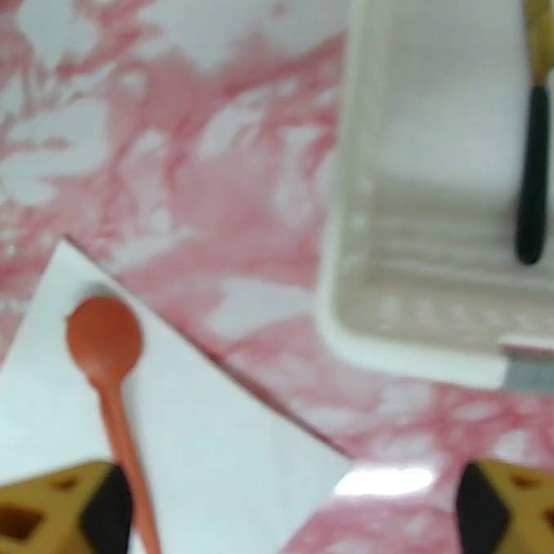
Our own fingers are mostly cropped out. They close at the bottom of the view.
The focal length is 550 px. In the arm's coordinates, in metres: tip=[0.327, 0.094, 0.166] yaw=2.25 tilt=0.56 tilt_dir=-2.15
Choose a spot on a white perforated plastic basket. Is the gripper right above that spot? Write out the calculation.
White perforated plastic basket: at (345, 161)
Where the gripper would land: (367, 348)
Gap right in the picture ≈ -0.001 m
Gap up in the picture ≈ 0.073 m
Picture right, in the arm's axes = (cos(yaw), sin(yaw)) = (cos(2.25), sin(2.25)) = (-0.628, 0.778)
Picture up, in the arm's axes = (-sin(yaw), cos(yaw)) = (-0.778, -0.628)
Move = gap right × picture right + gap up × picture up = -0.001 × (-0.628, 0.778) + 0.073 × (-0.778, -0.628) = (-0.056, -0.047) m
Goal = tip + move = (0.327, 0.094) + (-0.056, -0.047) = (0.271, 0.047) m
Distance to move = √((-0.056)² + (-0.047)²) = 0.073 m
Lined up (within 0.02 m)? 0.073 ≥ 0.02, so no
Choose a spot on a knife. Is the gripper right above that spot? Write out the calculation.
Knife: at (540, 75)
Where the gripper would land: (367, 348)
Gap right in the picture ≈ 0.086 m
Gap up in the picture ≈ 0.126 m
Picture right, in the arm's axes = (cos(yaw), sin(yaw)) = (cos(2.25), sin(2.25)) = (-0.628, 0.778)
Picture up, in the arm's axes = (-sin(yaw), cos(yaw)) = (-0.778, -0.628)
Move = gap right × picture right + gap up × picture up = 0.086 × (-0.628, 0.778) + 0.126 × (-0.778, -0.628) = (-0.152, -0.012) m
Goal = tip + move = (0.327, 0.094) + (-0.152, -0.012) = (0.175, 0.082) m
Distance to move = √((-0.152)² + (-0.012)²) = 0.152 m
Lined up (within 0.02 m)? 0.152 ≥ 0.02, so no
